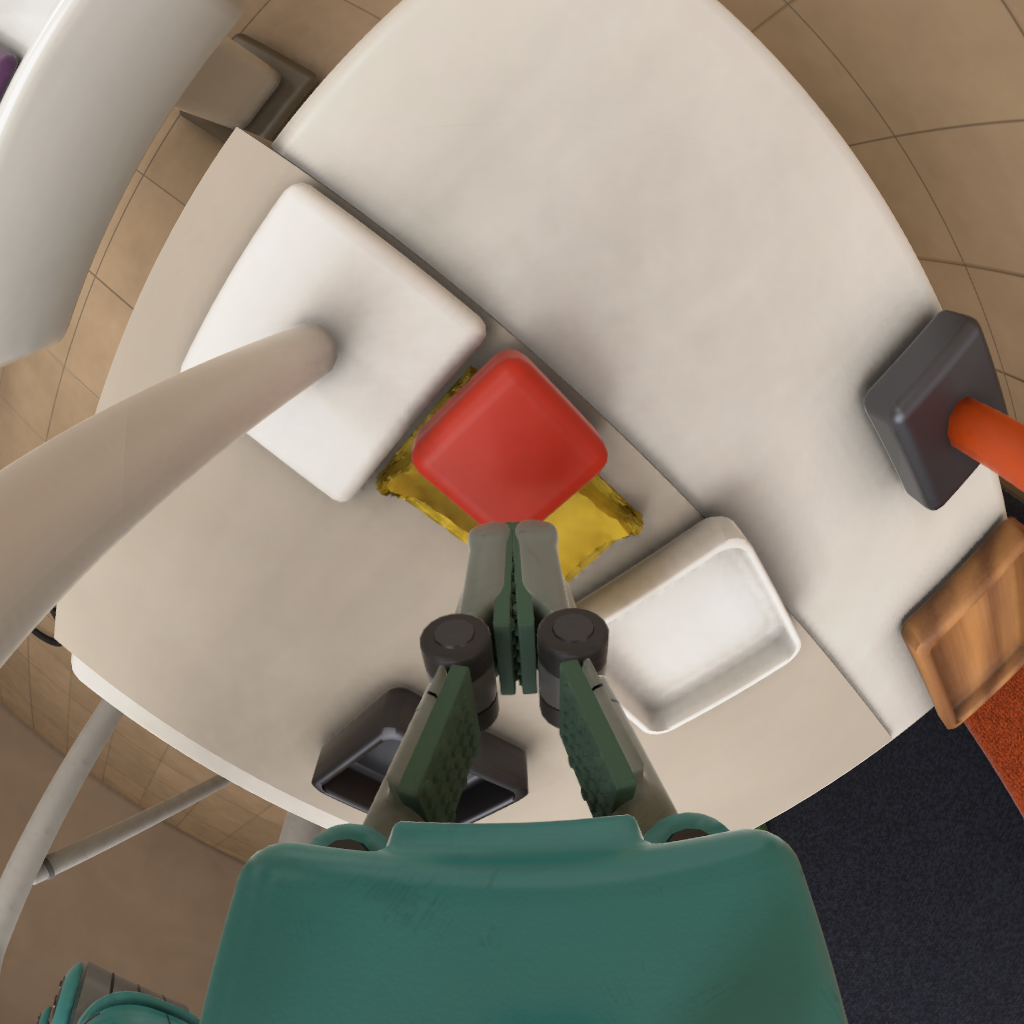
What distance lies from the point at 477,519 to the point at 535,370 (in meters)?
0.058

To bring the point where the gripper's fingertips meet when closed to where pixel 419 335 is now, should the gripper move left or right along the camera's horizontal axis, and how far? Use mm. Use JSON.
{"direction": "left", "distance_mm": 33}

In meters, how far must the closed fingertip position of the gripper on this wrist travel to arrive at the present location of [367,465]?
0.087

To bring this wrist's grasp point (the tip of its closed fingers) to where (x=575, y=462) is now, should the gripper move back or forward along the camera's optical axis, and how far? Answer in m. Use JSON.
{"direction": "forward", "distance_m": 0.035}

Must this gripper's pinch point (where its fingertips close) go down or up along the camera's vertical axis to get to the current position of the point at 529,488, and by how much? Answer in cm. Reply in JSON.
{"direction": "up", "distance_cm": 2.8}

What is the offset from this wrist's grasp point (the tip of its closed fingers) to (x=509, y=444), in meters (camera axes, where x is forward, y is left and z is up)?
(0.030, 0.002, 0.042)

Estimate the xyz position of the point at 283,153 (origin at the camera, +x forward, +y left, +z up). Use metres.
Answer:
(0.144, 0.089, 0.140)

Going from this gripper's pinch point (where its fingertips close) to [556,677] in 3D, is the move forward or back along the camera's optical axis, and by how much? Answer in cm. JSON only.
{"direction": "back", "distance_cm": 3.8}

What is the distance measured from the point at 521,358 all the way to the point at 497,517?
0.057m

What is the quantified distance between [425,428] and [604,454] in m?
0.064

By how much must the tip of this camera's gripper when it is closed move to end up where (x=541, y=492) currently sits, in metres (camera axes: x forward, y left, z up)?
(0.040, -0.010, 0.027)

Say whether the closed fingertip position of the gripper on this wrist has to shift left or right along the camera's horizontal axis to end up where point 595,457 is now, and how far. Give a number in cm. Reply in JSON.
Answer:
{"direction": "right", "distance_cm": 2.8}

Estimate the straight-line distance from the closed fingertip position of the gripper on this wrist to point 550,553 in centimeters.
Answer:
1.6

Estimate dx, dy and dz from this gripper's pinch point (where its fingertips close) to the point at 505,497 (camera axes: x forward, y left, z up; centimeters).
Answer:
(3.9, 0.3, 2.5)

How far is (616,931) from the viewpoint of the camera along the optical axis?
0.037 metres

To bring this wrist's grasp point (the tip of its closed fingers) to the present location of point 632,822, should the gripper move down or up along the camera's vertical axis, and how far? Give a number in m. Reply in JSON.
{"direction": "down", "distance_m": 0.020}

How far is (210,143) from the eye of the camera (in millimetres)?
755

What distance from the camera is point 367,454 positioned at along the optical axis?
18.5 cm

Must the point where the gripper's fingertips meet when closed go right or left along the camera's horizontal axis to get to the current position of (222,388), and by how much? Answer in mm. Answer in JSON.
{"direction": "left", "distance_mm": 65}

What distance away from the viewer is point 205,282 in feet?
0.530
